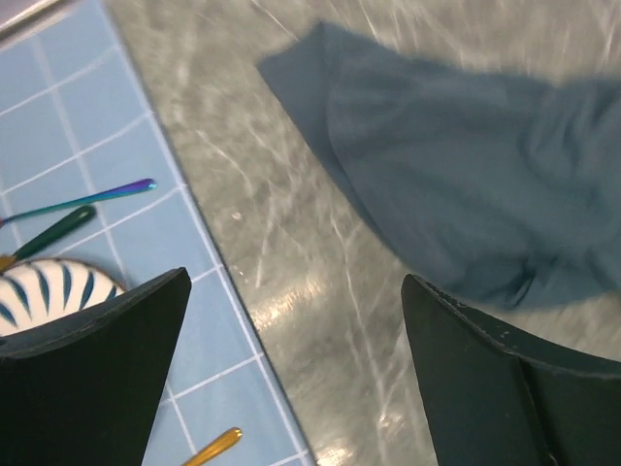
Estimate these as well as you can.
Going by the image alone, is the gold handle at x=231, y=436 on the right or the left of the striped plate at x=44, y=290?
[A] right
[B] left
[A] right
Toward which side edge of the image should the fabric at x=481, y=175 be moved to line up with the gripper?
[A] left
[B] right
[A] left
Choose left or right: where is the light blue checked placemat at x=81, y=135 relative to the gripper in the picture?
[A] right
[B] left
[B] left
If someone slid the gold handle at x=231, y=436 over to the striped plate at x=44, y=290, would it travel up or down in the frame?
[A] down
[B] up
[B] up
Which way does the light blue checked placemat at x=81, y=135 have to go in the picture to reach the gold handle at x=231, y=436? Up or down?
[A] down
[B] up
[A] down
Is a 300 millimetres forward movement of the gripper going to undershoot the fabric at x=481, y=175 with the fingertips?
[A] Yes
[B] No
[B] No
Assuming the fabric at x=481, y=175 stays put, should the gold handle at x=231, y=436 be carried down or up in the picture to reach it?
[A] up
[B] down
[A] up
